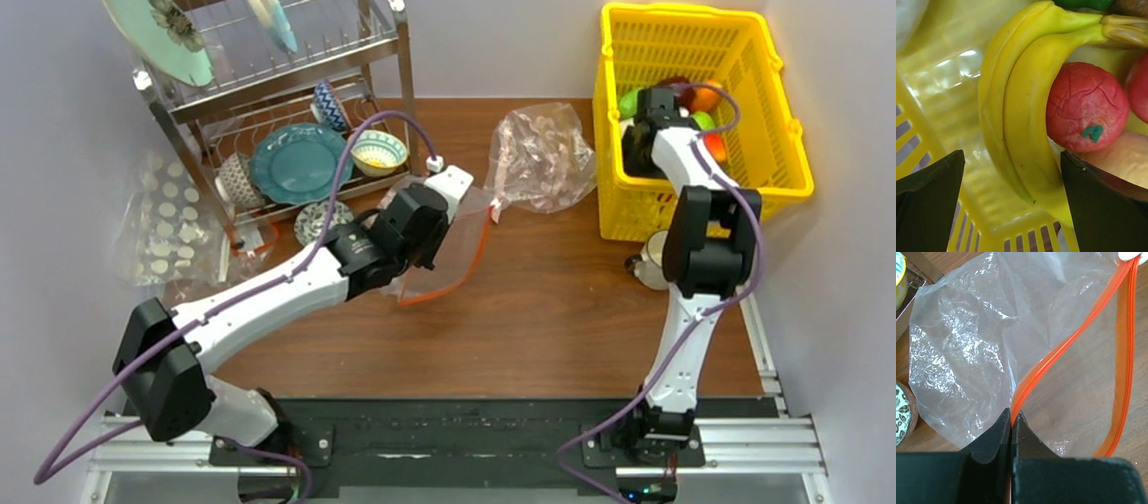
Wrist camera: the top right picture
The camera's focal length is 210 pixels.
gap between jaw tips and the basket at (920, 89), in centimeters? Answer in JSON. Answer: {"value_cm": 9.7}
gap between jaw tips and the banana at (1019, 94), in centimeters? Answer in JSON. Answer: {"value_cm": 5.0}
